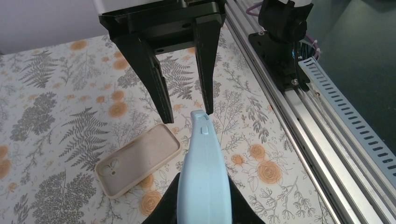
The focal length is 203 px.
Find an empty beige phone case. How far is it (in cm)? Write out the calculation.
Position in the image: (138, 158)
Endpoints: (101, 184), (174, 136)
Size in pixels = sqrt((174 - 101)^2 + (184 - 136)^2) = 87 px
Actual size ≈ 15.3 cm
Depth = focal length * actual size / size in pixels = 203 * 15.3 / 87 = 35.7 cm
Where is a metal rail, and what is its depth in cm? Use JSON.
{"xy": [299, 107], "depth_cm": 40.9}
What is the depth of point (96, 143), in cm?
39.8
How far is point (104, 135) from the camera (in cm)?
40.7
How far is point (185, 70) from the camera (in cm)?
49.5
